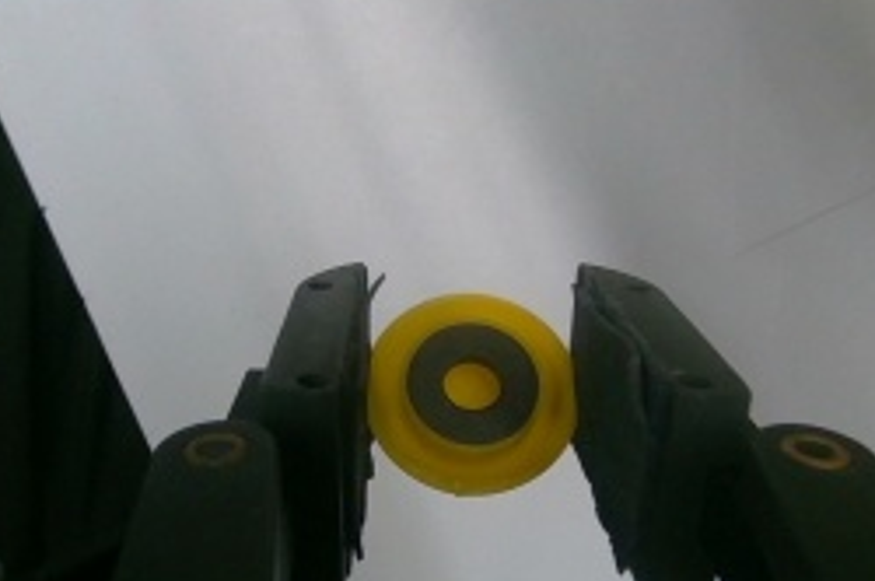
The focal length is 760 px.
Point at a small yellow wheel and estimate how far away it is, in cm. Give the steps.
Position in the image: (470, 407)
Opposite edges: (472, 295), (472, 491)
Size in the image = 491 - 295 = 196 px
True size ≈ 2.2 cm
Depth = focal length × true size / size in the image = 760 × 2.2 / 196 = 8.5 cm
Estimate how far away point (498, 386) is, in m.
0.09
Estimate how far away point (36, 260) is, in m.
0.35
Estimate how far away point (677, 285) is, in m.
0.24
